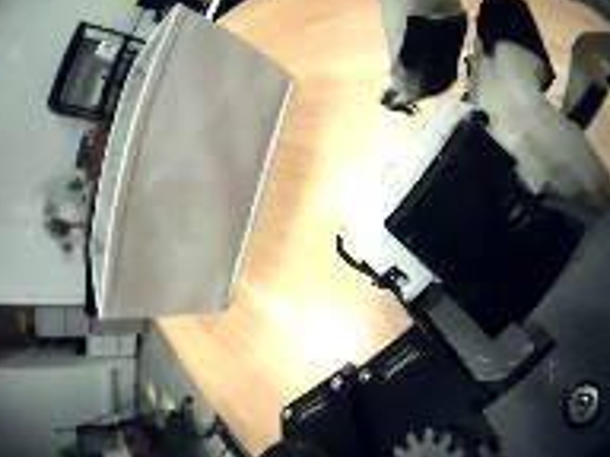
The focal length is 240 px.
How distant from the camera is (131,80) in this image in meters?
0.293

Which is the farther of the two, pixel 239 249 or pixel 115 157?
pixel 115 157

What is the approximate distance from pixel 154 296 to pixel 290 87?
11.36 inches

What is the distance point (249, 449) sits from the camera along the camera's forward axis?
23.3 centimetres

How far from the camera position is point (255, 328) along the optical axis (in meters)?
0.259

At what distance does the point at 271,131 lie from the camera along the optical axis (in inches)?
10.63

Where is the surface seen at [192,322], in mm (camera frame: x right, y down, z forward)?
(-184, 156, 350)

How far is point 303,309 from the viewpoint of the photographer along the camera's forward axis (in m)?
0.225

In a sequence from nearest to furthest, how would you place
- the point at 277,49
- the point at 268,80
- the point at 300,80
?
the point at 268,80, the point at 300,80, the point at 277,49

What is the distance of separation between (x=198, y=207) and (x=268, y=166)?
0.323 feet

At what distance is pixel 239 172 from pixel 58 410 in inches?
162.02

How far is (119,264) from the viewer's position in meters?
0.173

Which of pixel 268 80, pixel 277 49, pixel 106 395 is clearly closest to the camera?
pixel 268 80

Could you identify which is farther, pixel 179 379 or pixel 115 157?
pixel 179 379

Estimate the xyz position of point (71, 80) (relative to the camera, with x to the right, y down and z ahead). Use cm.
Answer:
(-208.5, -151.3, 136.8)

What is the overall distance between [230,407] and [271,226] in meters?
0.258

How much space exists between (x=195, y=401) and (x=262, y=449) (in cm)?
200.8

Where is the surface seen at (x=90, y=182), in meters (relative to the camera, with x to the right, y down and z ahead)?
(-1.783, -0.447, 1.517)

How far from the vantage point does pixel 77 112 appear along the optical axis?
1.448 m

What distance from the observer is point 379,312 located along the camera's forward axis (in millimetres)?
182

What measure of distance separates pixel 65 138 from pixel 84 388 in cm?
310.0

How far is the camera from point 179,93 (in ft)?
0.585

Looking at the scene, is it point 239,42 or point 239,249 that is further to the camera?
point 239,249
